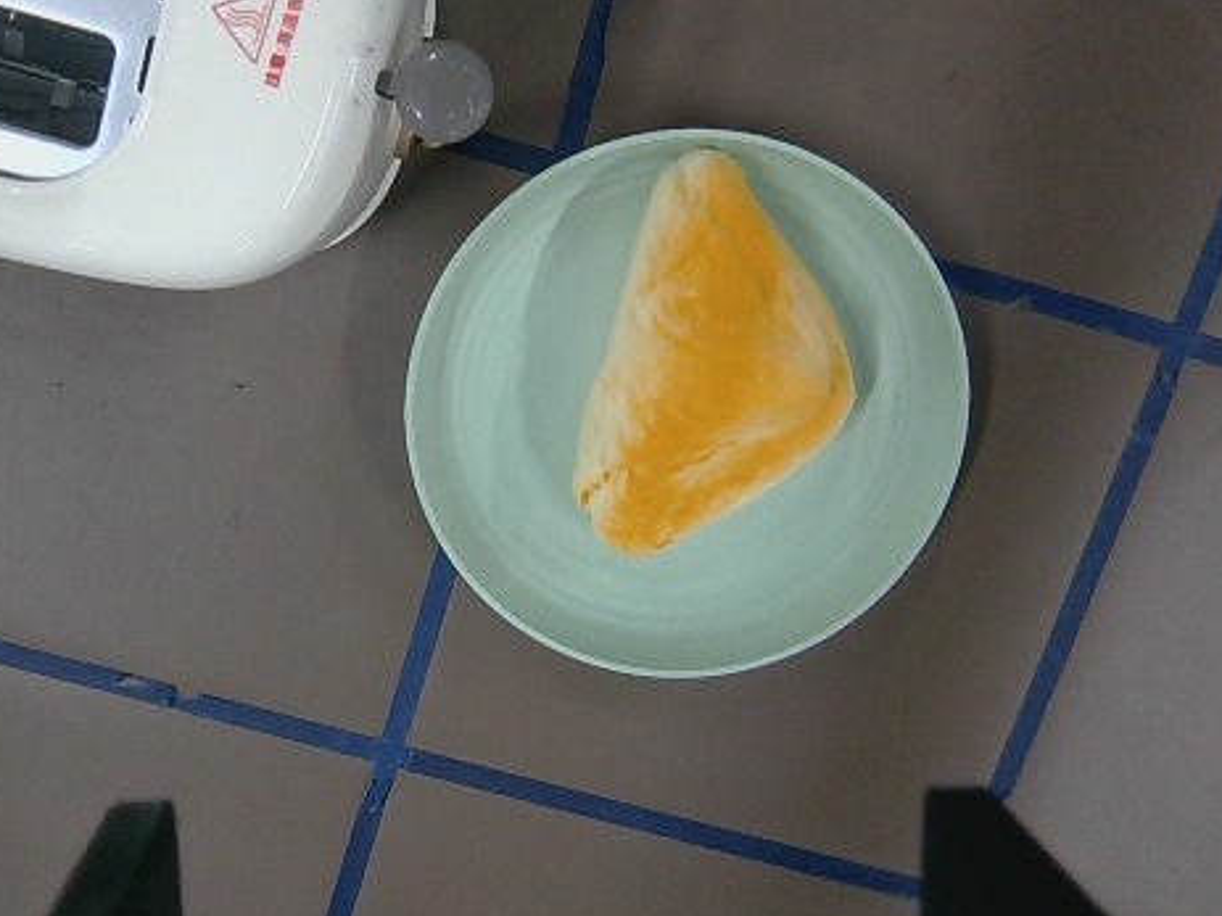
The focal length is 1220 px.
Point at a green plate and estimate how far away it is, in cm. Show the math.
Pixel: (513, 331)
Edges: (488, 602), (886, 204)
Apparent size = √((886 − 488)² + (602 − 204)²) = 563 px
Physical size ≈ 19.8 cm
Distance = focal length × physical size ÷ apparent size = 1220 × 19.8 ÷ 563 = 42.9 cm
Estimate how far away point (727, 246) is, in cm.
40.2
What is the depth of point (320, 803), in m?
0.487
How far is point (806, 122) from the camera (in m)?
0.434
